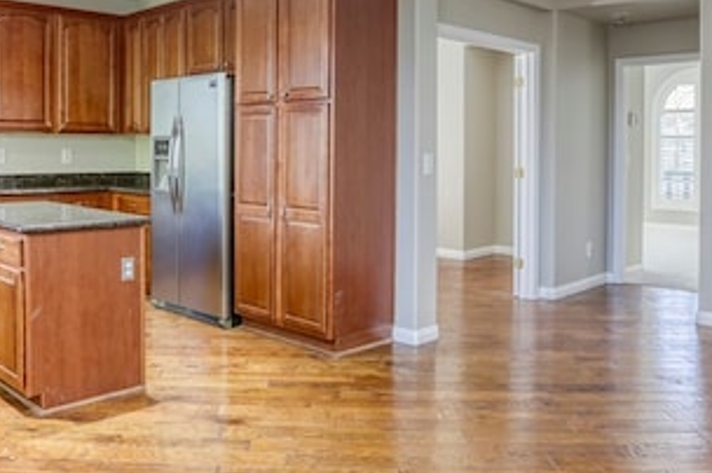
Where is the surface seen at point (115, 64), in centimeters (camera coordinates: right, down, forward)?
(-220, -157, 612)

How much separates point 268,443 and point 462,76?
570 cm

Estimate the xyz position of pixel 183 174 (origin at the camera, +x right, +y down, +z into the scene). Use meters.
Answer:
(-1.24, -0.45, 4.94)

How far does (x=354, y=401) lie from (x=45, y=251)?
163 centimetres

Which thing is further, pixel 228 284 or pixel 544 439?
pixel 228 284

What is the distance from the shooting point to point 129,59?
6091 millimetres

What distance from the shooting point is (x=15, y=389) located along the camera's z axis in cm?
328

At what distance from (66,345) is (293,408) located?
1.10 meters

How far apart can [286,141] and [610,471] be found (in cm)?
247

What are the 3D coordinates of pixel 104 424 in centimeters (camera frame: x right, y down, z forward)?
(-112, 82, 313)

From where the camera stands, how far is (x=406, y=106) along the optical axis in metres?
4.55

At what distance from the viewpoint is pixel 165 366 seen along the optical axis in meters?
3.96

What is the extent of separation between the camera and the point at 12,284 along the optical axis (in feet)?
10.4

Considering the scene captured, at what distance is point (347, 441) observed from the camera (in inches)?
123

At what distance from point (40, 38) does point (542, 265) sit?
15.2 feet

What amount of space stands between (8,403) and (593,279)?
5.10 meters

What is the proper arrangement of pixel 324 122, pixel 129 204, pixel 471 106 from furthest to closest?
pixel 471 106 > pixel 129 204 > pixel 324 122

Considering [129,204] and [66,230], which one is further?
[129,204]

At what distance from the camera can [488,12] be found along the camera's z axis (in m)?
5.29

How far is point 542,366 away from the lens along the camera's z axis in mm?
4308

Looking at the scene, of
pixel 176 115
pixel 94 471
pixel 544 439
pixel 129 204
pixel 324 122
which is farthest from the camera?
pixel 129 204

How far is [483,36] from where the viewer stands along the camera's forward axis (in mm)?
5258
